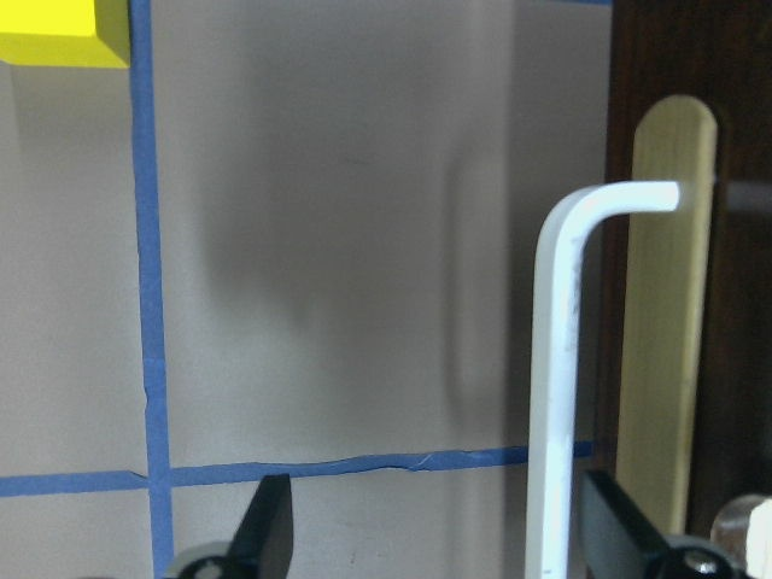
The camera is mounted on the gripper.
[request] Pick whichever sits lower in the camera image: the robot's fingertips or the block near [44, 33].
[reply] The robot's fingertips
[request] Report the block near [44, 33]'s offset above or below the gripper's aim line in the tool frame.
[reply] 14.4 centimetres up
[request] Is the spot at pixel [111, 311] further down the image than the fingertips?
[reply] No
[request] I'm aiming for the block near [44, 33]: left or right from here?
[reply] Left
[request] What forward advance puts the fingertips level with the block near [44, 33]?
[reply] 5.3 centimetres
